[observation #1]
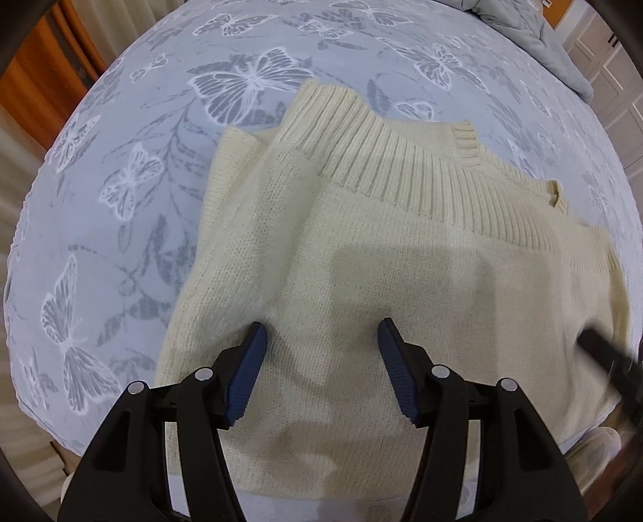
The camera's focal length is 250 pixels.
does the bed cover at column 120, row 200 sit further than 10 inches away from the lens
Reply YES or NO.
NO
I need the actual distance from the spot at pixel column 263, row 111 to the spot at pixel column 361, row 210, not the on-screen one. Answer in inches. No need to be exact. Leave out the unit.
5
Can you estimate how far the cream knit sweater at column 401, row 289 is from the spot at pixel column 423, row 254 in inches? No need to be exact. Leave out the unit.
1
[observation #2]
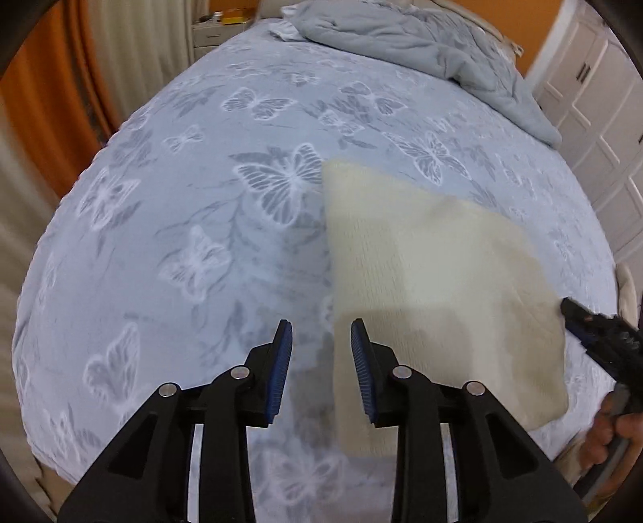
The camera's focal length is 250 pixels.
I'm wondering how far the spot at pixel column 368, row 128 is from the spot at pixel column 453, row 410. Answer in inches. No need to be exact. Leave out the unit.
16
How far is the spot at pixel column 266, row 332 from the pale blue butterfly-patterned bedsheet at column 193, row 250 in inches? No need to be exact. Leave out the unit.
4
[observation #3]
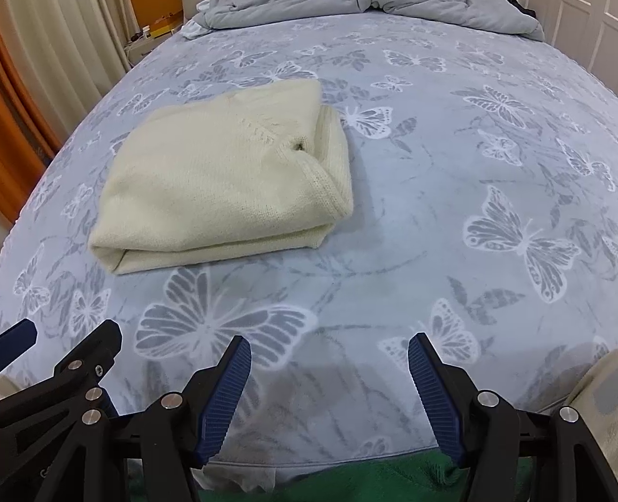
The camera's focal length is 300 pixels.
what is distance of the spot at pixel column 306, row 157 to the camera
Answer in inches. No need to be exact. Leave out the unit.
9
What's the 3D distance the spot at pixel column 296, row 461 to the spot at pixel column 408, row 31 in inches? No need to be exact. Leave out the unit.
38
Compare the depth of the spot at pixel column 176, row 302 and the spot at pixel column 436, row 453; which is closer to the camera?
spot at pixel column 436, row 453
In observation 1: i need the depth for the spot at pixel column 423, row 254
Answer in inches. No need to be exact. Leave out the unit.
5
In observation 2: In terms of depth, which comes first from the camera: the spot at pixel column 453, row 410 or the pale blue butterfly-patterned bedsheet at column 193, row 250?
spot at pixel column 453, row 410
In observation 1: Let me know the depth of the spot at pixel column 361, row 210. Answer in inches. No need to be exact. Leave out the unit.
5
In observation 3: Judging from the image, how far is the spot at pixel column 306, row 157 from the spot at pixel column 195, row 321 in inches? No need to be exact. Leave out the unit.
6
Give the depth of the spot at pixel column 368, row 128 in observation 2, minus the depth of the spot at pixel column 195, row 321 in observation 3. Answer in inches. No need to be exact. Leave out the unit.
5
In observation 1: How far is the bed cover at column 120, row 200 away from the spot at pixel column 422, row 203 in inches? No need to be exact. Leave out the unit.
9
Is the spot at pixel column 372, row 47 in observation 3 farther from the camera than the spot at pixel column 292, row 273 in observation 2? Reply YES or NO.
YES
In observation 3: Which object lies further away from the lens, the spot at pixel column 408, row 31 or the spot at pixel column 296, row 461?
spot at pixel column 408, row 31
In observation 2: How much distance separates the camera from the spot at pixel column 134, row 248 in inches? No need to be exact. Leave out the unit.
8
